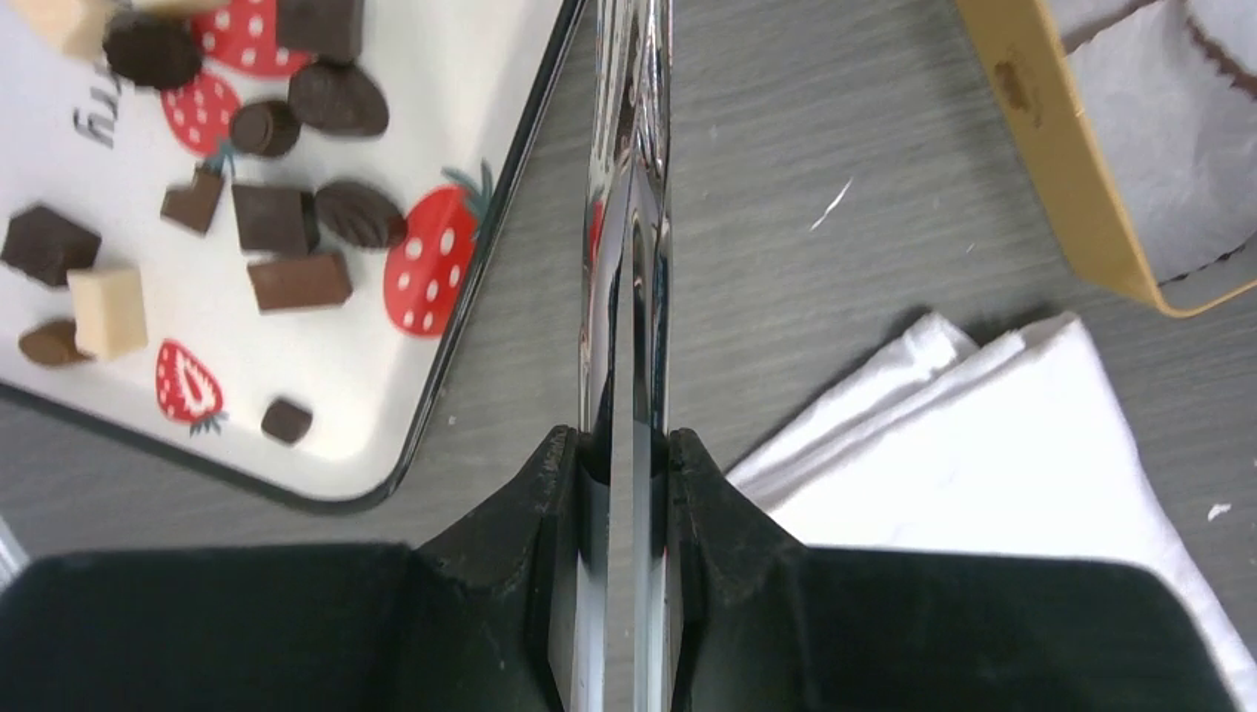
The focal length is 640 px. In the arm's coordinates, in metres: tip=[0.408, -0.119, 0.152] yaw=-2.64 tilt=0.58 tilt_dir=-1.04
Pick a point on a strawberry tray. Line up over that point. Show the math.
Strawberry tray: at (107, 141)
Spot straight below the gripper: (629, 312)
Gap right in the image ≈ -0.211 m
Gap up in the image ≈ 0.071 m
Image right, in the arm's axes = (cos(yaw), sin(yaw)) = (cos(-2.64), sin(-2.64)) = (-0.877, -0.481)
Image up, in the arm's axes = (-sin(yaw), cos(yaw)) = (0.481, -0.877)
Move = gap right · image right + gap up · image up = -0.211 · (-0.877, -0.481) + 0.071 · (0.481, -0.877) = (0.219, 0.039) m
Goal = tip + move = (0.408, -0.119) + (0.219, 0.039) = (0.627, -0.080) m
Length of the move = √(0.219² + 0.039²) = 0.222 m
Already lined up (within 0.02 m)? 0.222 ≥ 0.02, so no
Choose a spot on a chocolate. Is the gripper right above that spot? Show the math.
Chocolate: at (49, 245)
Spot straight below the gripper: (629, 312)
Gap right in the image ≈ -0.232 m
Gap up in the image ≈ 0.032 m
Image right, in the arm's axes = (cos(yaw), sin(yaw)) = (cos(-2.64), sin(-2.64)) = (-0.877, -0.481)
Image up, in the arm's axes = (-sin(yaw), cos(yaw)) = (0.481, -0.877)
Move = gap right · image right + gap up · image up = -0.232 · (-0.877, -0.481) + 0.032 · (0.481, -0.877) = (0.219, 0.084) m
Goal = tip + move = (0.408, -0.119) + (0.219, 0.084) = (0.627, -0.035) m
Length of the move = √(0.219² + 0.084²) = 0.235 m
Lined up (within 0.02 m)? 0.235 ≥ 0.02, so no
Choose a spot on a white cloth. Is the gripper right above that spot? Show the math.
White cloth: at (962, 453)
Spot straight below the gripper: (629, 312)
Gap right in the image ≈ 0.141 m
Gap up in the image ≈ -0.057 m
Image right, in the arm's axes = (cos(yaw), sin(yaw)) = (cos(-2.64), sin(-2.64)) = (-0.877, -0.481)
Image up, in the arm's axes = (-sin(yaw), cos(yaw)) = (0.481, -0.877)
Move = gap right · image right + gap up · image up = 0.141 · (-0.877, -0.481) + (-0.057) · (0.481, -0.877) = (-0.151, -0.018) m
Goal = tip + move = (0.408, -0.119) + (-0.151, -0.018) = (0.257, -0.137) m
Length of the move = √((-0.151)² + (-0.018)²) = 0.152 m
Lined up (within 0.02 m)? 0.152 ≥ 0.02, so no
